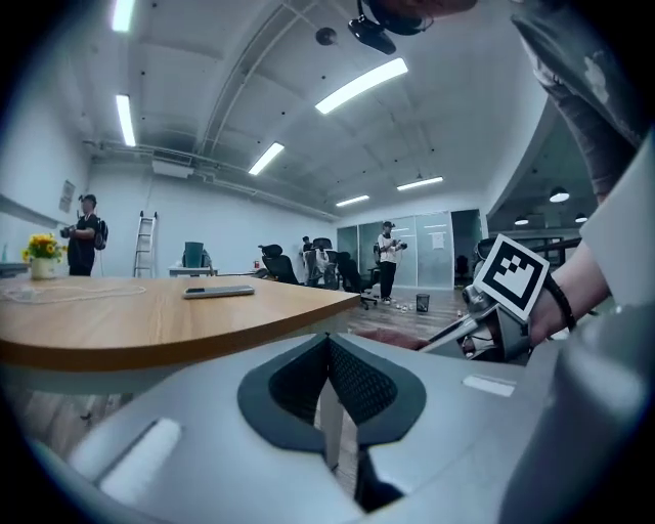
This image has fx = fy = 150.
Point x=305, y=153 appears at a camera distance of 3.6 m.
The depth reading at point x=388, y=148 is 3.3 m.
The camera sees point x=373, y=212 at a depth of 5.4 m.
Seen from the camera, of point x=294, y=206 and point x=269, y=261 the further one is point x=294, y=206.
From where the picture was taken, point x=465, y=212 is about 3.7 m away.
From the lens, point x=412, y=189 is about 4.5 m away.
